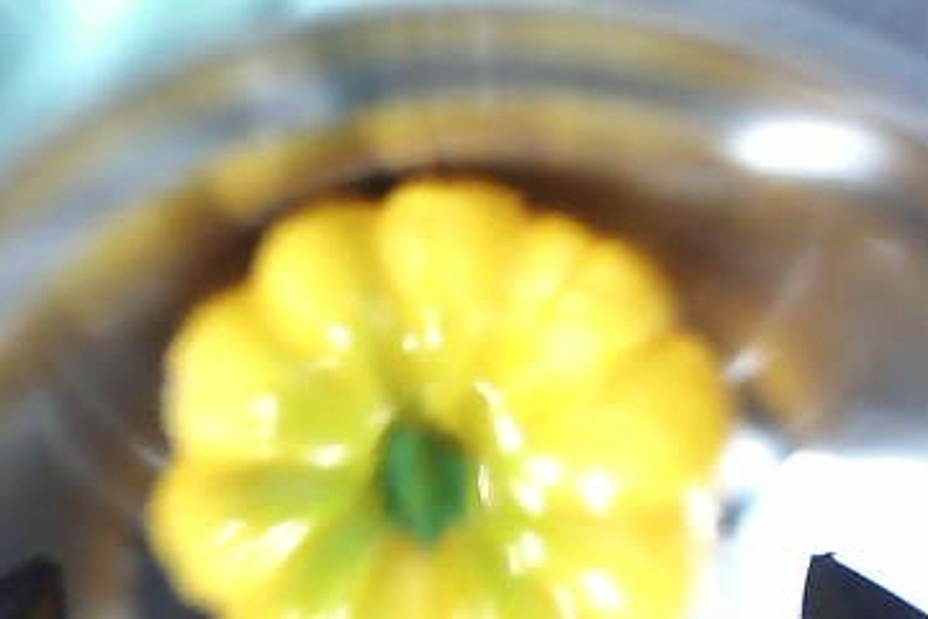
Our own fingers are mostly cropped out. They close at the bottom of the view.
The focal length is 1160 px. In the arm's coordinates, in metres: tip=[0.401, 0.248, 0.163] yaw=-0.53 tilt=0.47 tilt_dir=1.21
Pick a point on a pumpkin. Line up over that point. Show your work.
Pumpkin: pixel (435, 461)
Where the gripper would land: (450, 573)
Error right in the picture ≈ -0.002 m
Error up in the picture ≈ 0.014 m
Picture right, in the arm's axes = (cos(yaw), sin(yaw)) = (cos(-0.53), sin(-0.53)) = (0.863, -0.506)
Picture up, in the arm's axes = (-sin(yaw), cos(yaw)) = (0.506, 0.863)
Move = error right × picture right + error up × picture up = -0.002 × (0.863, -0.506) + 0.014 × (0.506, 0.863) = (0.005, 0.013) m
New position = tip + move = (0.401, 0.248) + (0.005, 0.013) = (0.406, 0.261) m
Length of the move = √(0.005² + 0.013²) = 0.014 m
Lined up before the move (within 0.02 m)? 0.014 < 0.02, so yes
